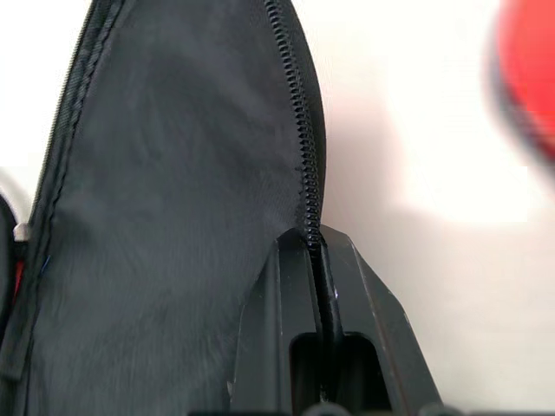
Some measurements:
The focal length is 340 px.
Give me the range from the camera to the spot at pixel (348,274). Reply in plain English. The depth is 69 millimeters.
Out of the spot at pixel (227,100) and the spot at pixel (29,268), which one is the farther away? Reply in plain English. Probably the spot at pixel (29,268).
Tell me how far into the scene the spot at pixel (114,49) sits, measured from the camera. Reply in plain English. Somewhere near 156 millimeters.
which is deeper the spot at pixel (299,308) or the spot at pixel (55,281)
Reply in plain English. The spot at pixel (55,281) is the farther one.
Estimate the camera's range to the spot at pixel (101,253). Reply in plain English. It's 143 millimeters away.
